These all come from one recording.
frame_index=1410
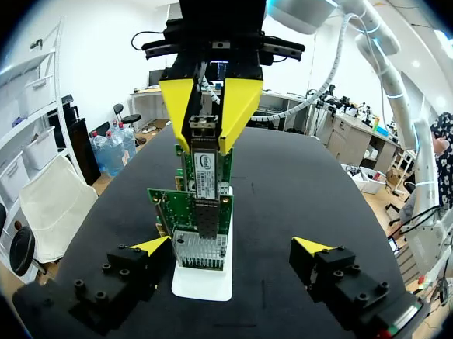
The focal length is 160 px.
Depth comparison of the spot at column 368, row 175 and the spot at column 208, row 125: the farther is the spot at column 368, row 175.
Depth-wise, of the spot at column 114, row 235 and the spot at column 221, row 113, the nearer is the spot at column 221, row 113.
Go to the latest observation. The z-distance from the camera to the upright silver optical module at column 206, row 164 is 3.7 inches.
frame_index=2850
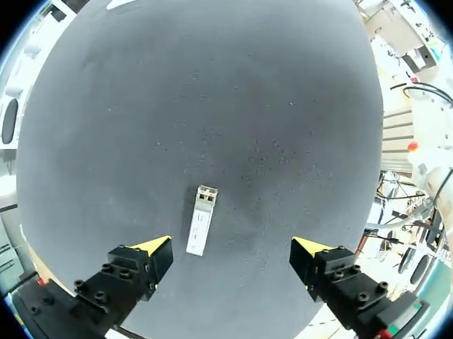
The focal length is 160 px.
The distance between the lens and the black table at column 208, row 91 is 4.8 inches.
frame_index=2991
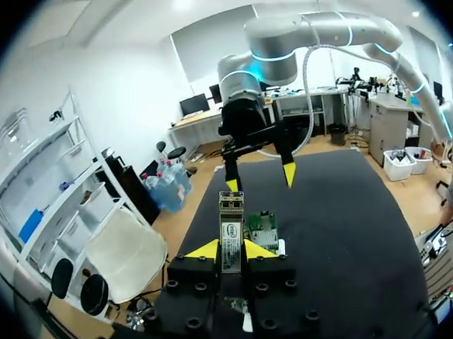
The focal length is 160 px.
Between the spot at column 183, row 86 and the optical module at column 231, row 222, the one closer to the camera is the optical module at column 231, row 222.
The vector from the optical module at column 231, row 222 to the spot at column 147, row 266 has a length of 41.6 inches.
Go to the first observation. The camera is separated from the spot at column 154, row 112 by 122.3 inches.
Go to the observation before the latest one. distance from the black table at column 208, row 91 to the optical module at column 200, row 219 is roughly 4.0 inches
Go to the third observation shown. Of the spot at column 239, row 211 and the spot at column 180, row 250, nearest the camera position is the spot at column 239, row 211.
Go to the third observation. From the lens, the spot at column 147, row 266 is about 32.5 inches away.
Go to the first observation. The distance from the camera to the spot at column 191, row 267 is 7.2 inches.
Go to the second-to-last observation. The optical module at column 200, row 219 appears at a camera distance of 4.5 inches.
